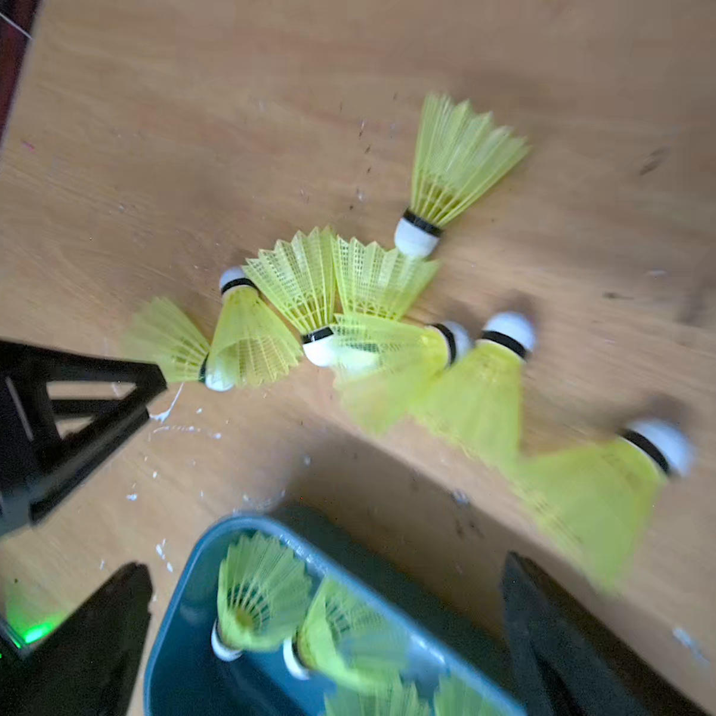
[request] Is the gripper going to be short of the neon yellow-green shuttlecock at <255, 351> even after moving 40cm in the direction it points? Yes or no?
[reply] No.
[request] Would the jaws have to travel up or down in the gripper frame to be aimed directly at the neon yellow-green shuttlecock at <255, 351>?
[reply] Down.
